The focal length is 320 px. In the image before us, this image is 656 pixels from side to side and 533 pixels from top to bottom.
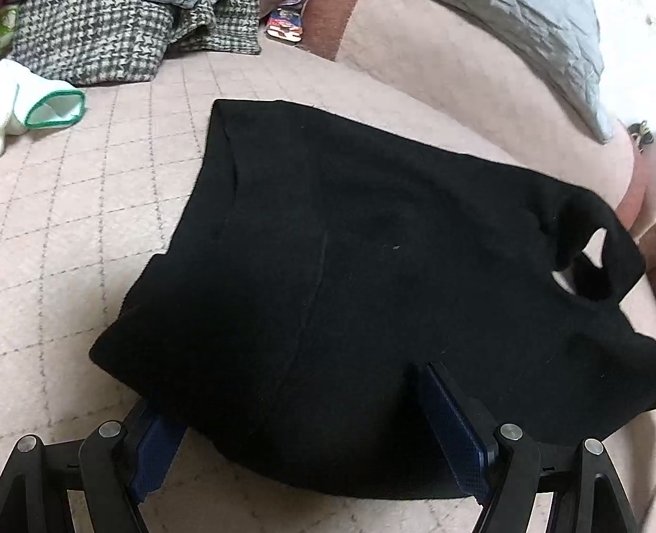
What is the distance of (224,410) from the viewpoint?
3.70 inches

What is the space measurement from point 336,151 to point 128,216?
0.141 meters

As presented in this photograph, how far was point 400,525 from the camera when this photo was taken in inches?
3.85

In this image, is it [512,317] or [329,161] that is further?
[329,161]

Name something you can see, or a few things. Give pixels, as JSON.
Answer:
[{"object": "pink quilted sofa seat", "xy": [27, 267]}]

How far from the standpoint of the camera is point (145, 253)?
0.140 metres

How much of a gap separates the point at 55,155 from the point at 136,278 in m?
0.136

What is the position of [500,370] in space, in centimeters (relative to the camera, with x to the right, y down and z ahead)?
(9.6, 5.6, 15.2)

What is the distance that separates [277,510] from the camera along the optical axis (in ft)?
0.296

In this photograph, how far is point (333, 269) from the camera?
0.491 ft

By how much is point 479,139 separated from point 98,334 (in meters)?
0.523

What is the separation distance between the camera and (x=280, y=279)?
0.133 metres

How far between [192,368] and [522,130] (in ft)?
1.977

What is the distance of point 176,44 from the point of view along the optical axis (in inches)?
11.54

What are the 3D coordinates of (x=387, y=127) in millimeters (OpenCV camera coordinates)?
(66, -151, 322)

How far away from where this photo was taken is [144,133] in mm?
196

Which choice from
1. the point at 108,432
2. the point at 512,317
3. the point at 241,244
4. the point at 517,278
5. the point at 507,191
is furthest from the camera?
the point at 507,191

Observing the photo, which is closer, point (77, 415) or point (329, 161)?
point (77, 415)
